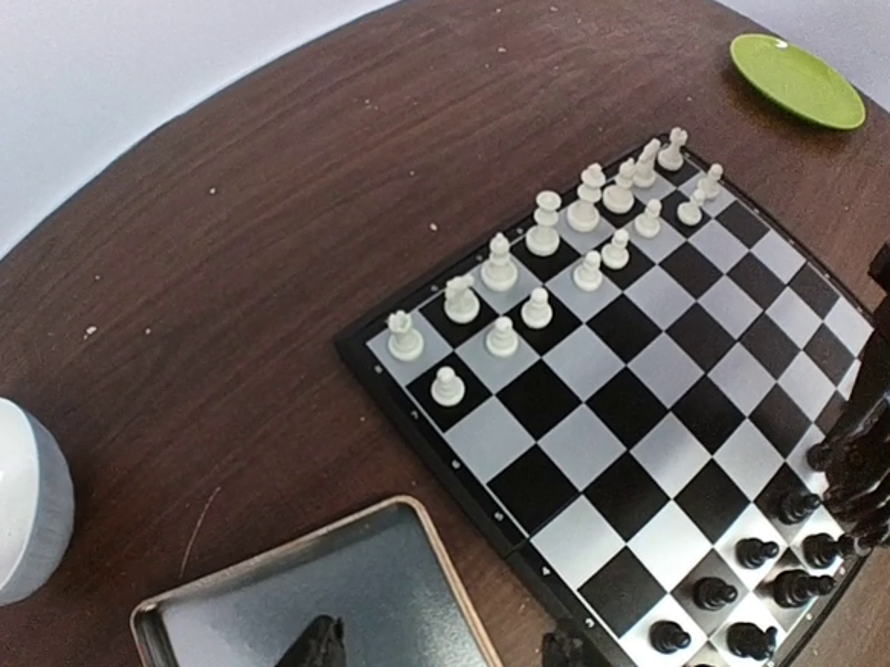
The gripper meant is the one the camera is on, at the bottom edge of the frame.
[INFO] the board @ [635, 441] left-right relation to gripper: right
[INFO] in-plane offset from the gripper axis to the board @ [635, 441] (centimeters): 9 right, 4 down
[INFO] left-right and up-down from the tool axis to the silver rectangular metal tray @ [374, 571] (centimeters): 3 left, 10 down
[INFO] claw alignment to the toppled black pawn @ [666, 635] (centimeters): 10 right, 10 down
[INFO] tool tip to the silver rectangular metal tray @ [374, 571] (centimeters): 15
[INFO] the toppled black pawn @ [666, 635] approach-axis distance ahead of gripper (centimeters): 7
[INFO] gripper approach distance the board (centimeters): 14
